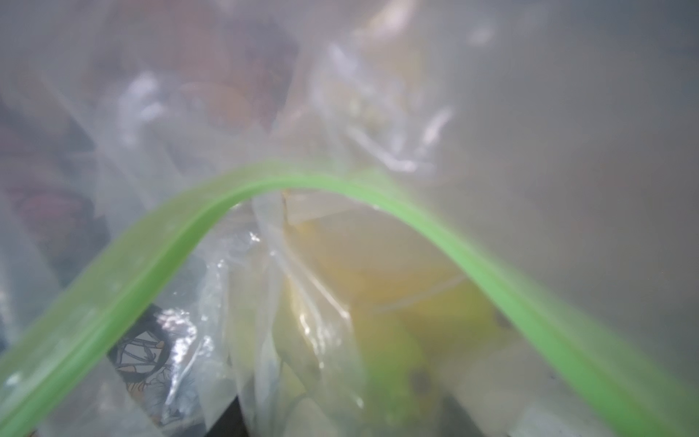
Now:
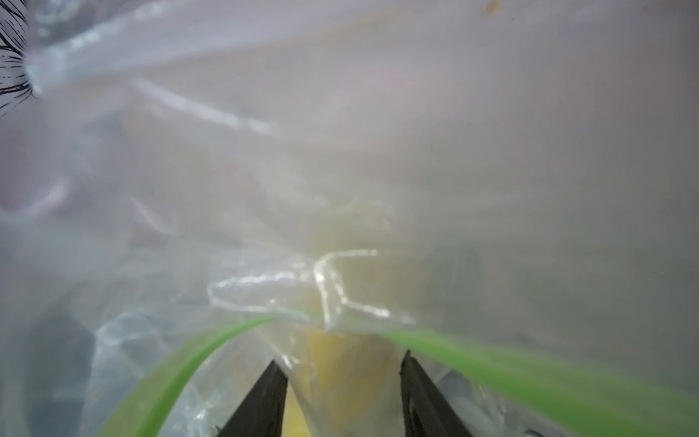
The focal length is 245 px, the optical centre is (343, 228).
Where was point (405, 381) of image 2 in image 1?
moved
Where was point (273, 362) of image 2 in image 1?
moved
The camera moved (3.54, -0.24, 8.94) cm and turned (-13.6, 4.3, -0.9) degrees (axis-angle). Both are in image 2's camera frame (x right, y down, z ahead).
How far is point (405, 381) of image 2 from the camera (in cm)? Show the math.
Same point in image 1: it moved, so can't triangulate
Depth by eye ≈ 8.5 cm
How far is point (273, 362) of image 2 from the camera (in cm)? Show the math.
Same point in image 1: it moved, so can't triangulate
Depth by eye ≈ 9.0 cm
